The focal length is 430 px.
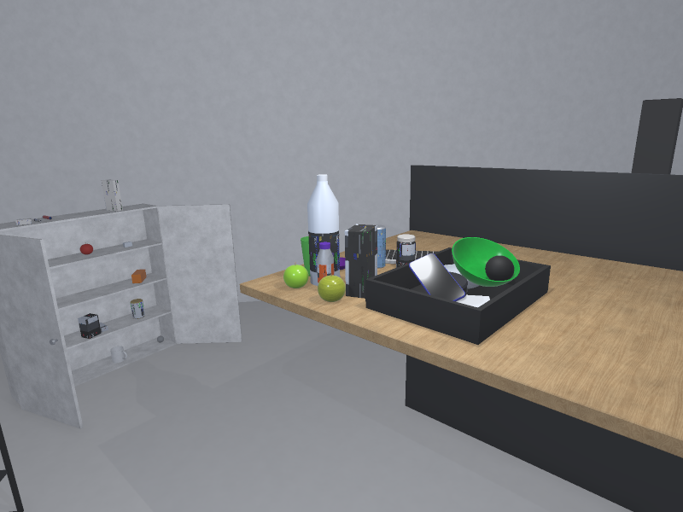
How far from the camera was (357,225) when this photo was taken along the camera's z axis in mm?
1174

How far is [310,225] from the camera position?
1.213 m

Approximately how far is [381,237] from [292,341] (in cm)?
170.6

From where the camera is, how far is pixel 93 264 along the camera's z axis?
2.564 metres

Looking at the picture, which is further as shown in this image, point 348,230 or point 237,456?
point 237,456

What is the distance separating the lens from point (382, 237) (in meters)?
1.369

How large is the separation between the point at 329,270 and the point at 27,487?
1.594m

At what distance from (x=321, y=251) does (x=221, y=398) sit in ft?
4.784

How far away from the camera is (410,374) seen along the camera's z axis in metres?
2.120

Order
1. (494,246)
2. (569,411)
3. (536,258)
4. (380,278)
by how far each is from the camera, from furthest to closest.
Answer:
(536,258), (494,246), (380,278), (569,411)

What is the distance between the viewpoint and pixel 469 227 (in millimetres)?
1745

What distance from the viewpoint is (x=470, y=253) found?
1.195m

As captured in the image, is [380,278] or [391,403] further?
[391,403]

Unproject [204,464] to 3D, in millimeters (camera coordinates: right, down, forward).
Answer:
(-576, 877, 1822)

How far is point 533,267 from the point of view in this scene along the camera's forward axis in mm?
1164

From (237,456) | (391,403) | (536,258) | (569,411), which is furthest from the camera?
(391,403)

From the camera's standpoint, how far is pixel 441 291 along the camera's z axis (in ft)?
3.299

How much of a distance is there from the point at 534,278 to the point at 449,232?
76.2 cm

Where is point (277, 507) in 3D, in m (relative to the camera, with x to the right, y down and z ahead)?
(-0.239, 0.931, 1.606)

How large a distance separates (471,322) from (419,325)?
0.430 ft

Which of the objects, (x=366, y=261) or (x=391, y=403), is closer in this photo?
(x=366, y=261)

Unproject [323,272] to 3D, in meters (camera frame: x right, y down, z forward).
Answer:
(-0.047, 0.045, 1.177)

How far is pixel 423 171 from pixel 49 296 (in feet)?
5.569
